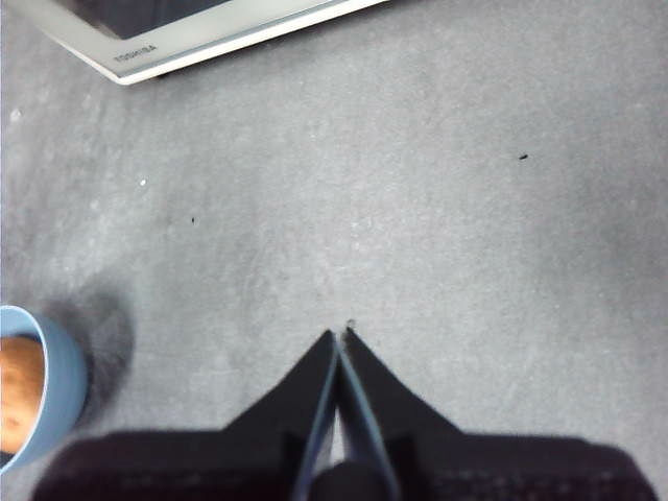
Could you estimate how far the point at (x=317, y=40) is from the camera in inches? Leave out the unit. 14.6
how far the point at (x=156, y=422) from the table @ (x=418, y=209)
(Unit: inches) Leave out the unit. 9.2
